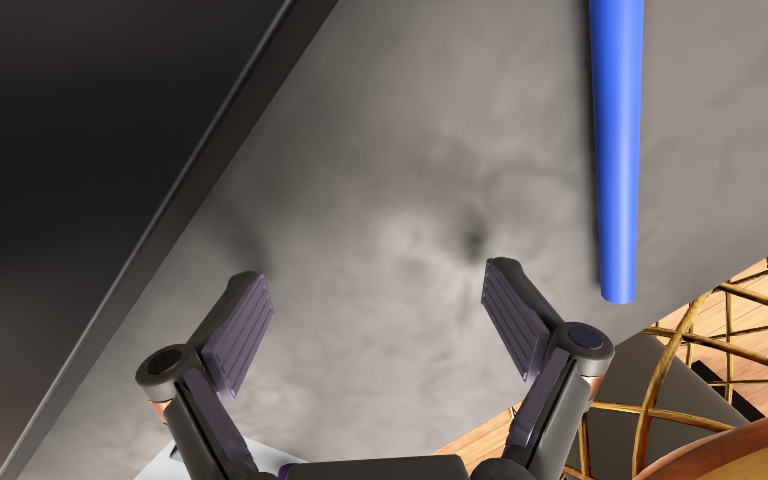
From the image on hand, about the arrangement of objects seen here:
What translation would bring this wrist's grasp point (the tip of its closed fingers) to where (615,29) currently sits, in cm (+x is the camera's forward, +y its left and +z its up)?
(-4.1, -7.7, 8.7)

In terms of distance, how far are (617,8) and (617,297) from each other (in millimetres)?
123

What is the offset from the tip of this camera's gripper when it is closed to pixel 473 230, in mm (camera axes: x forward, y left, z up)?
(6, -46, 25)

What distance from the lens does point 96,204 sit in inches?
3.39

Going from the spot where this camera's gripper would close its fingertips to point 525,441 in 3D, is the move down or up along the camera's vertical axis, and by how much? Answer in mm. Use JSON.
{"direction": "down", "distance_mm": 25}

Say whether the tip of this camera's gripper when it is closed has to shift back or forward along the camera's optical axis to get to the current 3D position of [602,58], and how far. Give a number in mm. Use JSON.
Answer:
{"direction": "back", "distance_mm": 35}

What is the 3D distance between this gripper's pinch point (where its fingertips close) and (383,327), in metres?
0.044

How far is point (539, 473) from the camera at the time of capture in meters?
0.065

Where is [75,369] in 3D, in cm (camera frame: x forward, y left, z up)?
(13.4, 13.9, -5.8)

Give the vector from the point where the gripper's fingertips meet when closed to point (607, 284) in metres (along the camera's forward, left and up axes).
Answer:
(0.012, -0.114, -0.001)

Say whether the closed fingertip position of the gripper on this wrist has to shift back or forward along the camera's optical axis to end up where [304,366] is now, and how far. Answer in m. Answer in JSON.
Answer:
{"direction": "forward", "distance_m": 0.046}

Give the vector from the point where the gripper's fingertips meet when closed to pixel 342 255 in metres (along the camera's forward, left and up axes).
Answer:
(0.009, 0.017, 0.013)

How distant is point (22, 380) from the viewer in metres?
0.120

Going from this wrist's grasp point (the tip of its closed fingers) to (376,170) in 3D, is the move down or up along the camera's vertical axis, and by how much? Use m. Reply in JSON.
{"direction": "up", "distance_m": 0.050}

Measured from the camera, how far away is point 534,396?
0.073 m

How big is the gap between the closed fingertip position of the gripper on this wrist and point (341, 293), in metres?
0.029

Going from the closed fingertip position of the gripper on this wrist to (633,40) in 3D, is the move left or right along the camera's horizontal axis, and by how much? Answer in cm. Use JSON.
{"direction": "right", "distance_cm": 8.3}

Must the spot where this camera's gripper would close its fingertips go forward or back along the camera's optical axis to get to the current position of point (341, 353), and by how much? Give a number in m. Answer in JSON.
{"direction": "forward", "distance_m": 0.042}
